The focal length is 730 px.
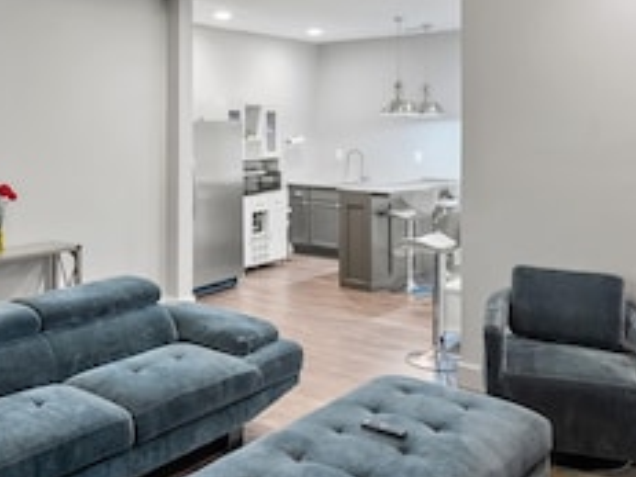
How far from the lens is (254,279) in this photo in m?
7.44

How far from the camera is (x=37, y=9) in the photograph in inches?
180

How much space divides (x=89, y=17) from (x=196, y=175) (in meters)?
1.91

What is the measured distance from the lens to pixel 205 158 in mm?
6627

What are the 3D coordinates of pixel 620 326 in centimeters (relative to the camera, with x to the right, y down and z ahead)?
(143, 38, 387)

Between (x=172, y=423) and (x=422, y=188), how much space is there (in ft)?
16.0

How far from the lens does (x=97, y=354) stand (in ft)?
11.2

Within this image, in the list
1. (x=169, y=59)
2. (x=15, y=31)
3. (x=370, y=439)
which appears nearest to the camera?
(x=370, y=439)

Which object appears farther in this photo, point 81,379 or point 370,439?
point 81,379

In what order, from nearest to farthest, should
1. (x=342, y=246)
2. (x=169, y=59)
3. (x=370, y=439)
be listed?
(x=370, y=439) → (x=169, y=59) → (x=342, y=246)

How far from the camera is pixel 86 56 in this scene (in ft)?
16.4

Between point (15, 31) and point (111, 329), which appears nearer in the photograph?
point (111, 329)

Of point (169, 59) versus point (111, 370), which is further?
point (169, 59)

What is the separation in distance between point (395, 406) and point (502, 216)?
1761 millimetres

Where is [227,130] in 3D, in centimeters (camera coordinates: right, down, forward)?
(-90, -105, 687)

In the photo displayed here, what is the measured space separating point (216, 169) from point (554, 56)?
3554mm

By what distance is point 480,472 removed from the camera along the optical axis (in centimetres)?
255

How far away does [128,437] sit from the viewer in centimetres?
288

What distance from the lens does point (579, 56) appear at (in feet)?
13.1

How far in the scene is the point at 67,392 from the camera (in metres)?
3.00

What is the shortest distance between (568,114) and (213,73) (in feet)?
14.9

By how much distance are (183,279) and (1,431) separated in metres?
3.37

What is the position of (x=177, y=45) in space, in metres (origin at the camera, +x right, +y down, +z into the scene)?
(-1.14, -1.55, 5.57)
